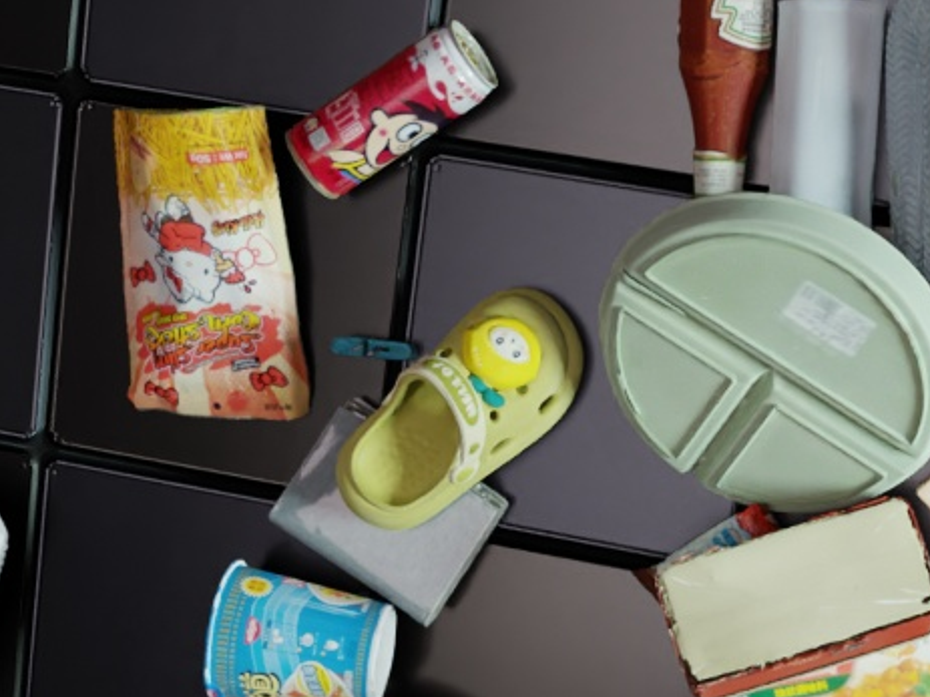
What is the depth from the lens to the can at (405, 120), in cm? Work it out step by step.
Edge pixels: (302, 173), (483, 49)
True size across the view ≈ 14.2 cm
Apparent size = √((483 − 302)² + (173 − 49)²) = 219 px
Focal length ≈ 1840 px
Depth = focal length × true size ÷ apparent size = 1840 × 14.2 ÷ 219 = 119.3 cm
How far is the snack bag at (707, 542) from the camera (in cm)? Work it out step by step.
Edge pixels: (641, 585), (770, 510)
True size across the view ≈ 9.8 cm
Apparent size = √((770 − 641)² + (585 − 510)²) = 149 px
Depth = focal length × true size ÷ apparent size = 1840 × 9.8 ÷ 149 = 121.0 cm
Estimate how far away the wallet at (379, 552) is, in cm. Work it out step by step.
Edge pixels: (304, 457), (470, 569)
True size across the view ≈ 13.4 cm
Apparent size = √((470 − 304)² + (569 − 457)²) = 200 px
Depth = focal length × true size ÷ apparent size = 1840 × 13.4 ÷ 200 = 123.3 cm
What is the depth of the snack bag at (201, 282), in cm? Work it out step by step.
Edge pixels: (201, 109), (221, 419)
True size across the view ≈ 20.7 cm
Apparent size = √((221 − 201)² + (419 − 109)²) = 311 px
Depth = focal length × true size ÷ apparent size = 1840 × 20.7 ÷ 311 = 122.5 cm
